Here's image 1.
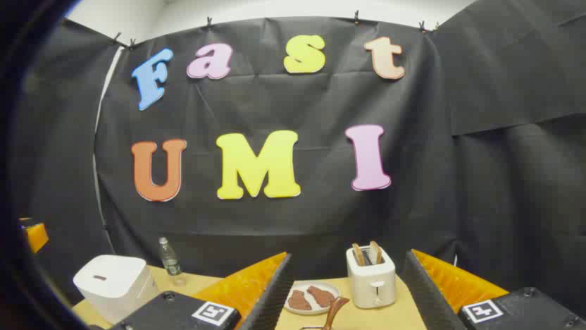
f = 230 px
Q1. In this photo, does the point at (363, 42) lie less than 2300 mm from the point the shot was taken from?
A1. Yes.

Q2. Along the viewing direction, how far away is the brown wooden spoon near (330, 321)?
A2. 376 mm.

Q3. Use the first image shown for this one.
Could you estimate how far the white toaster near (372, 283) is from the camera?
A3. 507 mm.

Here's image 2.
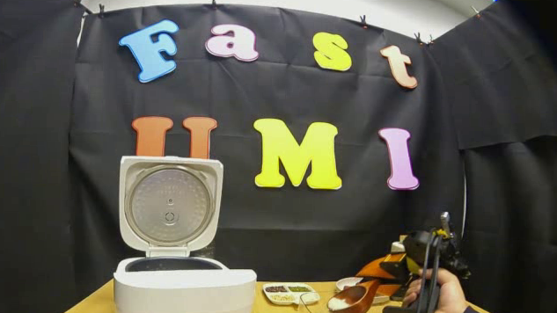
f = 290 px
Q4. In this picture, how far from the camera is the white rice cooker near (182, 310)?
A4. 314 mm.

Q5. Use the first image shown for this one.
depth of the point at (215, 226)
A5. 911 mm.

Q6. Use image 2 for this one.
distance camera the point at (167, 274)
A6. 351 mm.

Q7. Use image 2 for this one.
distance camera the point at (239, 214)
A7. 1002 mm.

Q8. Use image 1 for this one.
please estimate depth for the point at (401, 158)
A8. 911 mm.

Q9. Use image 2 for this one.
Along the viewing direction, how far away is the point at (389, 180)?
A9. 1156 mm.

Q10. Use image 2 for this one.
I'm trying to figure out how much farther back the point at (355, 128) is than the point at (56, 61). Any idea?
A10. 416 mm.

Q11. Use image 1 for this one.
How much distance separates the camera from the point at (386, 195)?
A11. 904 mm.

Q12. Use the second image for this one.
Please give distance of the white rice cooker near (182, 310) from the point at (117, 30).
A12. 1309 mm.

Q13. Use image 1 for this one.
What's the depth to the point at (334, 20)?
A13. 973 mm.

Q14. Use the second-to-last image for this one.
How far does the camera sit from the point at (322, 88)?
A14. 960 mm.

